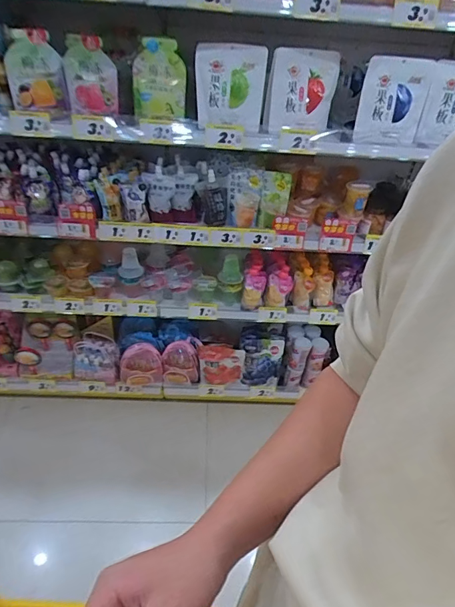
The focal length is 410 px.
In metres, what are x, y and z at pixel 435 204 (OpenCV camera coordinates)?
(0.120, -0.057, 0.239)

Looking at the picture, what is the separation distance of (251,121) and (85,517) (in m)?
1.30

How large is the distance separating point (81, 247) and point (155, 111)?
617 millimetres

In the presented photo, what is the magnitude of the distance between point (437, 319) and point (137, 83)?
3.437 feet

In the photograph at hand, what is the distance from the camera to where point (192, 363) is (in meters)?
1.59

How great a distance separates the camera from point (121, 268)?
4.593ft

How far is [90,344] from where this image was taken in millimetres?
1562

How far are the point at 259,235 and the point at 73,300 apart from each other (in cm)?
66.6

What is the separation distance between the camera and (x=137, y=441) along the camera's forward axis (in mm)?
1490

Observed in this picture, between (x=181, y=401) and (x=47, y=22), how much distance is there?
1324 millimetres

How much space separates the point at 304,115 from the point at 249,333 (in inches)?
31.19

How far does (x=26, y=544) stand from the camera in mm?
1313

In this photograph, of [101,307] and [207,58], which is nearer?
[207,58]

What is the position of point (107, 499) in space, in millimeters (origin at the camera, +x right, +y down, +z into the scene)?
(-397, 646, 1365)

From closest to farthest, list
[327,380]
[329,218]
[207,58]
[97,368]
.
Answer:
[327,380] → [207,58] → [329,218] → [97,368]

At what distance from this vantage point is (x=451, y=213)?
0.752 ft

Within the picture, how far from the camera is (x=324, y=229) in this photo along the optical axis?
126.2 cm

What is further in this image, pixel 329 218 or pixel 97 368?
pixel 97 368

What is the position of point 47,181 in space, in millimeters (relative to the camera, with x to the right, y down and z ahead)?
(-516, -349, 1188)

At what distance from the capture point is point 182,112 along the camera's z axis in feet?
3.51

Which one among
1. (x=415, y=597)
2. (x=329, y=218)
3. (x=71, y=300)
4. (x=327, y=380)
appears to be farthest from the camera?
(x=71, y=300)

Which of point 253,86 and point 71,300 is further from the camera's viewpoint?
point 71,300

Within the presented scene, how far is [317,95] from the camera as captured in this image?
3.566 feet
